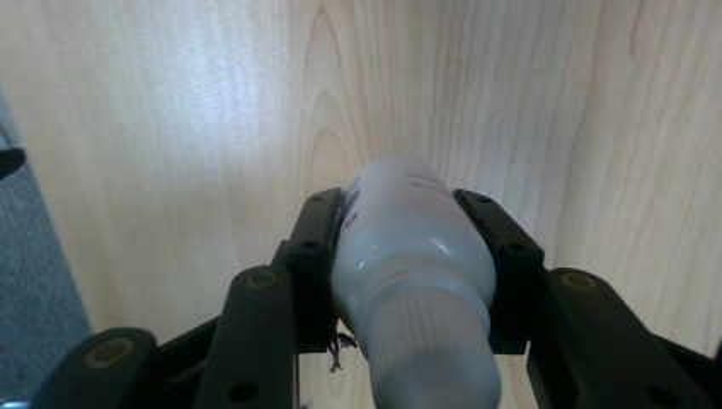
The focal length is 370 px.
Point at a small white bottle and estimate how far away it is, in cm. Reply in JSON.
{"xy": [412, 276], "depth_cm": 6.5}
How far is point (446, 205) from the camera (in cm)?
8.2
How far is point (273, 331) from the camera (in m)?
0.060
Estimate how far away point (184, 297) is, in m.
0.181
